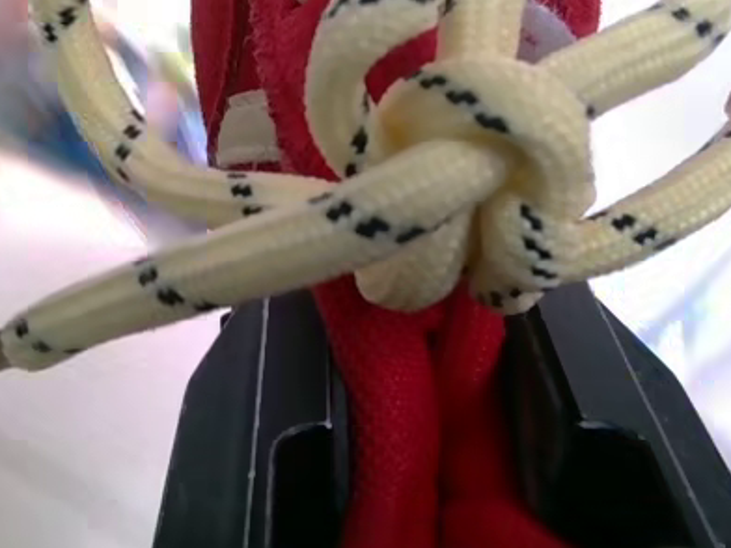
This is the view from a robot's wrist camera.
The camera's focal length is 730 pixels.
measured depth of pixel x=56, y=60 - 0.064 metres.
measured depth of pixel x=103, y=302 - 0.062 metres.
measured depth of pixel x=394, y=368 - 0.065 metres.
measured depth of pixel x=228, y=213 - 0.063 metres.
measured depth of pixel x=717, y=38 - 0.062 metres.
